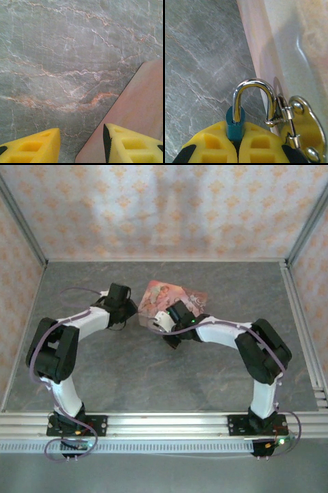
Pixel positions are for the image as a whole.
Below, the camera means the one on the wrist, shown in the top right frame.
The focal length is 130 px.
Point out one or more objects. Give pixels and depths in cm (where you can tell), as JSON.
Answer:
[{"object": "shackle", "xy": [254, 83], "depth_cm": 6.7}, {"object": "padlock", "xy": [234, 126], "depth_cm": 7.0}, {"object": "pink tin", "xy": [305, 51]}, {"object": "hasp", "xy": [301, 126], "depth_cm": 5.7}, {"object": "grey marbled bench", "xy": [179, 68], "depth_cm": 11.6}]

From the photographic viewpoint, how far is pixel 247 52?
0.12 m

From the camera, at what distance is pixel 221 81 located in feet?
0.39

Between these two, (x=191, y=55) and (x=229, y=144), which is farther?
(x=191, y=55)

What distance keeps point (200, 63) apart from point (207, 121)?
0.173ft

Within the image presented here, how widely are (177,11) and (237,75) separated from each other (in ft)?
0.28

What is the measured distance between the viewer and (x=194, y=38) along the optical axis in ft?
0.39

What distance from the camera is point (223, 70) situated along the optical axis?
0.12 meters

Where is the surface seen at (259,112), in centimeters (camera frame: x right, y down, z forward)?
(1.1, 2.8, 11.9)

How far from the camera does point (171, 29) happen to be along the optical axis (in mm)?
118

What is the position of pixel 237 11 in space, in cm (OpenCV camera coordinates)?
(-0.8, -6.8, 12.7)

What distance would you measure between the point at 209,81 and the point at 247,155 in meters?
0.08

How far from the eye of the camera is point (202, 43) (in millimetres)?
120

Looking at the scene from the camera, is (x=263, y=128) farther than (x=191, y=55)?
No

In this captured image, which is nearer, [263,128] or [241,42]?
[263,128]

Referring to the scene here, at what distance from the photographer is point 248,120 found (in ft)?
0.39

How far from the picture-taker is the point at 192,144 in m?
0.06

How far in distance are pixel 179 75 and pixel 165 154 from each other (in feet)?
0.22
